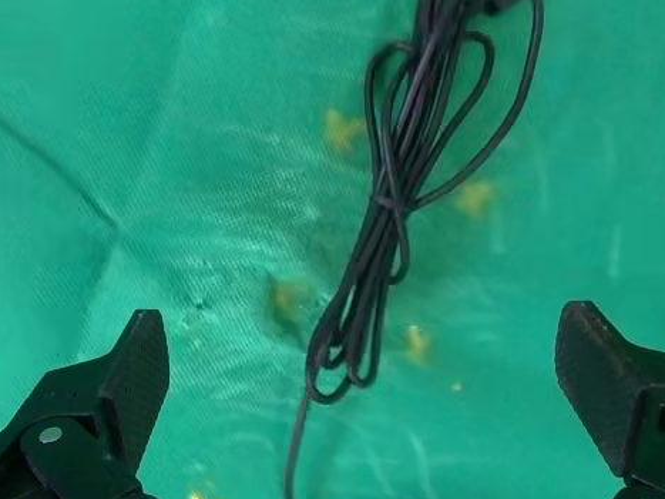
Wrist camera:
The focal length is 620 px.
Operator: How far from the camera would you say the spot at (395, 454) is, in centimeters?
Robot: 24.2 centimeters
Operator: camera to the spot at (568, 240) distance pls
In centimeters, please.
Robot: 24.8 centimeters
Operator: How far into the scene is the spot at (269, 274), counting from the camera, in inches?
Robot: 8.3 inches
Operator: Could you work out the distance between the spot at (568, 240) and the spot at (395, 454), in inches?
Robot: 4.3 inches
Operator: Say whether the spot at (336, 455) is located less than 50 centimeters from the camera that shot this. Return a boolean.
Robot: true
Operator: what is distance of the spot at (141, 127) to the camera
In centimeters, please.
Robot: 19.0 centimeters
